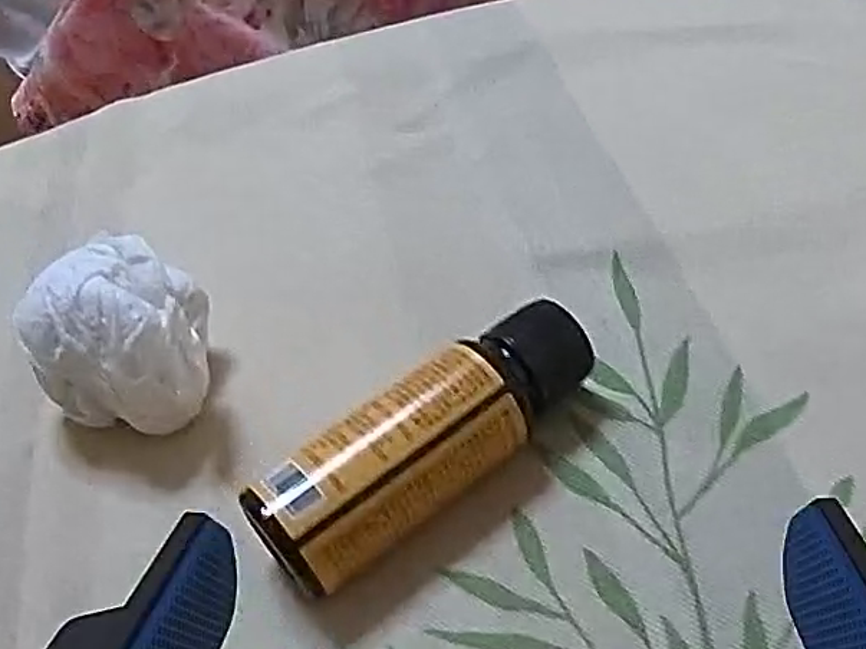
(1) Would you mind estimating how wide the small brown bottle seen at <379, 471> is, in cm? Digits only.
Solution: 2.3
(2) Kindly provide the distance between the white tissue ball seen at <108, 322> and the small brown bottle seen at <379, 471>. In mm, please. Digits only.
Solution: 66
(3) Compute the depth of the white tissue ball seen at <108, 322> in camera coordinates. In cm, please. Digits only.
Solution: 16.5
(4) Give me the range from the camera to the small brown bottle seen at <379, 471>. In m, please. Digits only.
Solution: 0.147
